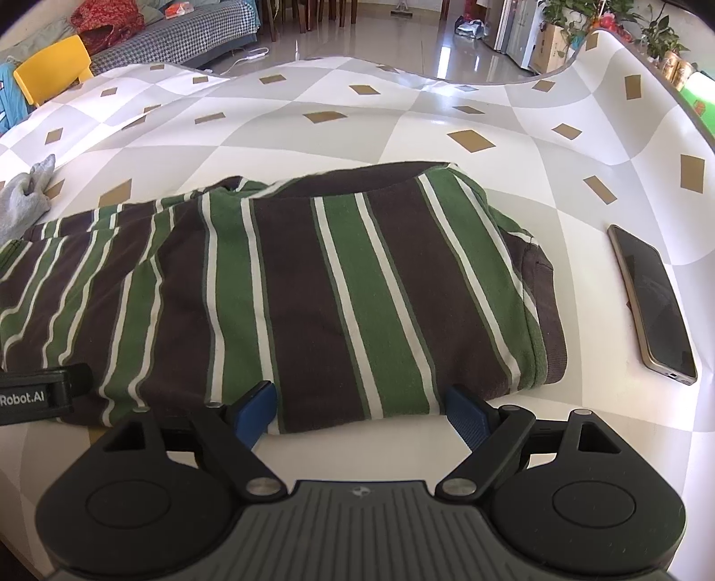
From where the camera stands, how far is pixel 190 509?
0.046m

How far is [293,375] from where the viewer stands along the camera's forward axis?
0.166 m

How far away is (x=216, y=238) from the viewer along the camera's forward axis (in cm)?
19.9

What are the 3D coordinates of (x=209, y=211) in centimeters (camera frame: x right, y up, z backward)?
(-9.9, 6.5, -19.7)

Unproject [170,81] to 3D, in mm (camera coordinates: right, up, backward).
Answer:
(-493, 599, -612)

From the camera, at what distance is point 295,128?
32.2 centimetres

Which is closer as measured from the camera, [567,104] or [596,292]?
[596,292]

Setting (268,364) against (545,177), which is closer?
(268,364)

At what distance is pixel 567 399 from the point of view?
16.6cm

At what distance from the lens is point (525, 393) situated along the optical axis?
169 millimetres

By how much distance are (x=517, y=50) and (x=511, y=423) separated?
2.673 m

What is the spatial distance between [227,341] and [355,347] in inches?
2.80

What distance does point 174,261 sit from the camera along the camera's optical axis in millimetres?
195

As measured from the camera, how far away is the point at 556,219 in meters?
0.254

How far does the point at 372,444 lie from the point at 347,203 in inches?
5.86

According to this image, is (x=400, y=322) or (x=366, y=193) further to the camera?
(x=366, y=193)

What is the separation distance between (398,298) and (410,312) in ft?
0.035
